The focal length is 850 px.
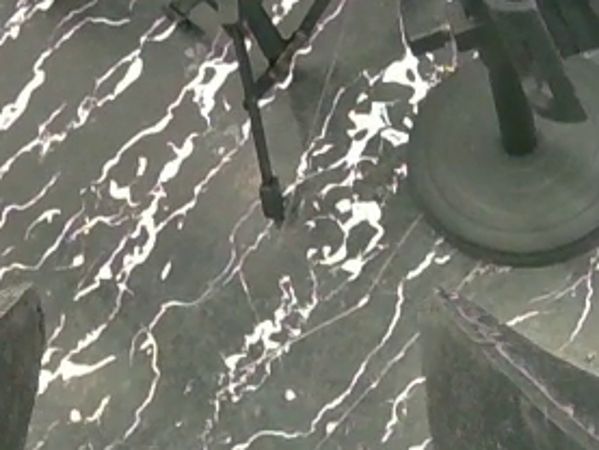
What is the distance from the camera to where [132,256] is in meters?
0.49

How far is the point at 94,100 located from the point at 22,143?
0.06 m

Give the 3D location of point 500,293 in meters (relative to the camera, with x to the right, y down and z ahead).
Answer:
(0.098, 0.033, 0.426)

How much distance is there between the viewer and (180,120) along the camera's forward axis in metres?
0.51

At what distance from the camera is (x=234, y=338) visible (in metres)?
0.46

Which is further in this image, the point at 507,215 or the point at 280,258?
the point at 280,258

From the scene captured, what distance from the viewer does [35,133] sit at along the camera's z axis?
0.54 m

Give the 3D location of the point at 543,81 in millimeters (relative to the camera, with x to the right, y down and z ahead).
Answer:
(73, -43, 258)

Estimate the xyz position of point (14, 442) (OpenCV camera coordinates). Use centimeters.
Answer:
(-4.5, 3.4, 13.0)

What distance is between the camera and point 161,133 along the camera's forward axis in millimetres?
512

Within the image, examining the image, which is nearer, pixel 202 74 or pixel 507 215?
pixel 507 215

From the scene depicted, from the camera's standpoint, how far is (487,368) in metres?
0.11

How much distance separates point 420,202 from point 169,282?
14.8cm

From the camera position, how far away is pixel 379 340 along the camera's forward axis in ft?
1.43

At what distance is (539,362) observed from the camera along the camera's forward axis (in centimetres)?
10.9

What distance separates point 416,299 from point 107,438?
7.26 inches

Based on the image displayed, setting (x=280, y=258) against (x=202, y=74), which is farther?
(x=202, y=74)

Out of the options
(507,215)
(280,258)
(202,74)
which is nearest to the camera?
(507,215)

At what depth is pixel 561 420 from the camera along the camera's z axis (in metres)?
0.09

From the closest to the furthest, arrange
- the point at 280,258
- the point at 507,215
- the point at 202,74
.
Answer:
the point at 507,215
the point at 280,258
the point at 202,74

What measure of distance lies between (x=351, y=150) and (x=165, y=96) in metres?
0.13

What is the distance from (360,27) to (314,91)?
0.153ft

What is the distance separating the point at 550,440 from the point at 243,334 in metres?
0.37
